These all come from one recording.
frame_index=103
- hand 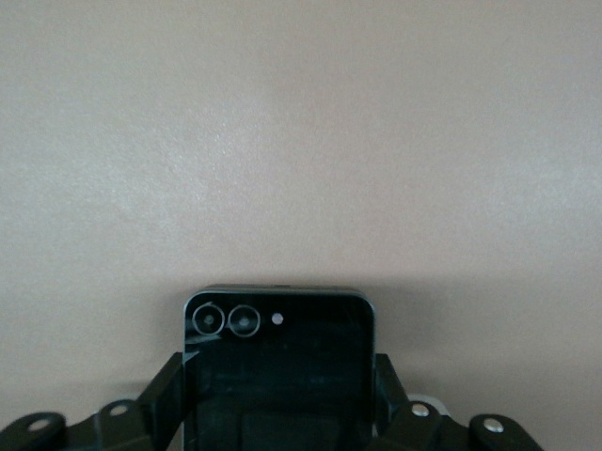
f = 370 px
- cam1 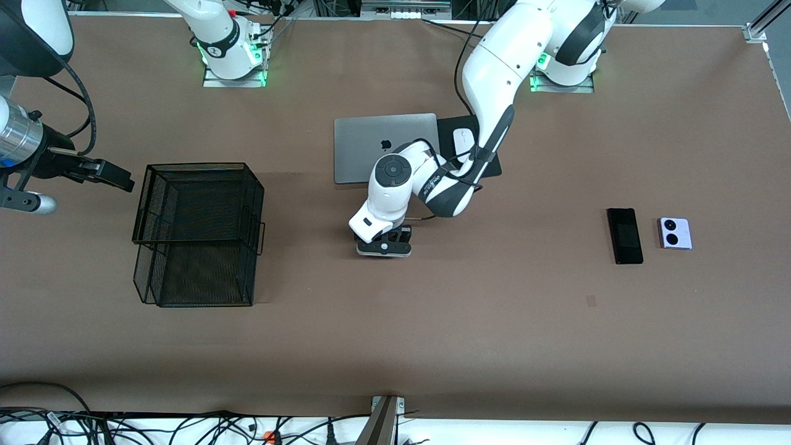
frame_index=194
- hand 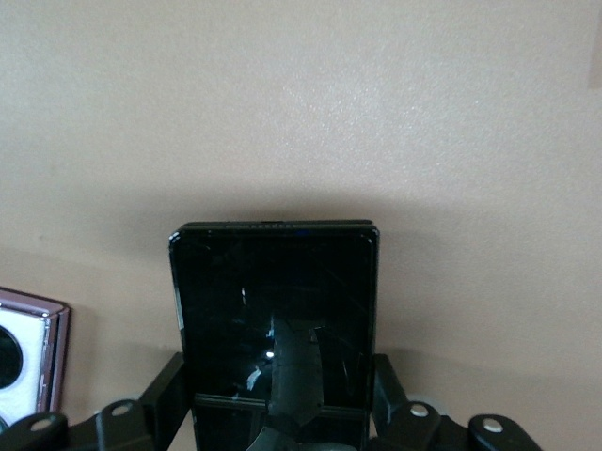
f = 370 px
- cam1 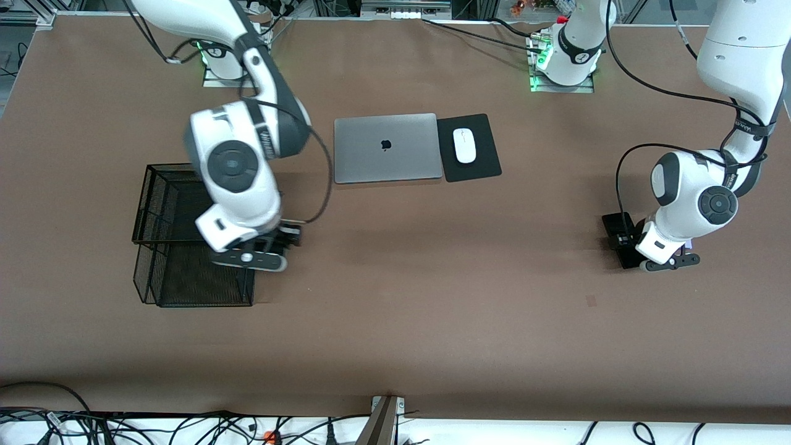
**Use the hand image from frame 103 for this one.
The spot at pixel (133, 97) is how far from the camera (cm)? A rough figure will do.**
Approximately 15 cm.

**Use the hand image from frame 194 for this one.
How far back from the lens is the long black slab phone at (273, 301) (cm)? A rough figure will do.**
Estimated at 13 cm.

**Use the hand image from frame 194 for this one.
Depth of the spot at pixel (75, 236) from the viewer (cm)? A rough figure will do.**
About 16 cm from the camera.

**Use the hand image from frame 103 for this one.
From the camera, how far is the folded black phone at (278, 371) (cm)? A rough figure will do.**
Roughly 13 cm.

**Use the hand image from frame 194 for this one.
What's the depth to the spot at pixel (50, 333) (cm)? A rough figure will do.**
I'd estimate 16 cm.

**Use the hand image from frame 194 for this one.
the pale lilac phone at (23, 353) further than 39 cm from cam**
Nope

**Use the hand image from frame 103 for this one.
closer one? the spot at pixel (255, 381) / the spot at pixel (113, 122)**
Closer: the spot at pixel (255, 381)

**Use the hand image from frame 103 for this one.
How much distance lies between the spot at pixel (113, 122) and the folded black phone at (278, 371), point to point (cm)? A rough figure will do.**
Approximately 12 cm.

